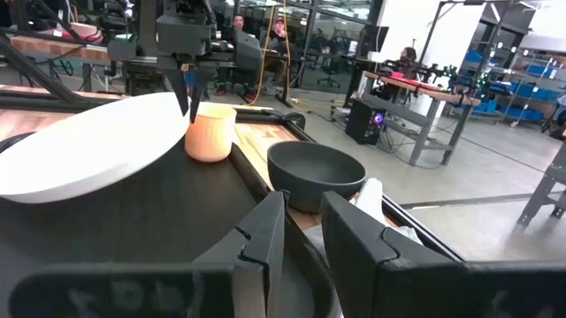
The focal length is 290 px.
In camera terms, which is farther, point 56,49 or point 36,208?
point 56,49

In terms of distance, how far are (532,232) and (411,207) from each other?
1012mm

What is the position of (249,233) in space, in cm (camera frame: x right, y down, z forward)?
(-0.7, 1.9, 7.1)

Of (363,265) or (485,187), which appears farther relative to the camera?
(485,187)

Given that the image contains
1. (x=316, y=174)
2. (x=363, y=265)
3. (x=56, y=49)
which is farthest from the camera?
(x=56, y=49)

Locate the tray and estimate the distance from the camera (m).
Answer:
(177,212), 0.380 m

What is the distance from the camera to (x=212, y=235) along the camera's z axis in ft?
1.149

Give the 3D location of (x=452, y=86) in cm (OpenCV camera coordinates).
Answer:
(186.9, -78.6, 309.4)

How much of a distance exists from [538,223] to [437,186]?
848 mm

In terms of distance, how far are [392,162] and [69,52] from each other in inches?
119.32

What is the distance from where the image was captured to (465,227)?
225.3cm

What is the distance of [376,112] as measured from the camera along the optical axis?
11.458 feet

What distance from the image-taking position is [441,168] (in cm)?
341.0

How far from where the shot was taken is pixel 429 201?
2560 mm

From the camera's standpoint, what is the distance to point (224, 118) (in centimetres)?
50.3

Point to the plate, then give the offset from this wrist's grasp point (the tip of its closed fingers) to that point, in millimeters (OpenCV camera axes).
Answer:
(88, 151), offset (-292, -29, 312)

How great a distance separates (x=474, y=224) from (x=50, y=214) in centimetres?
275.8

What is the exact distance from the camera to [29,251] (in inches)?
11.07

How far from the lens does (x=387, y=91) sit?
3.652m
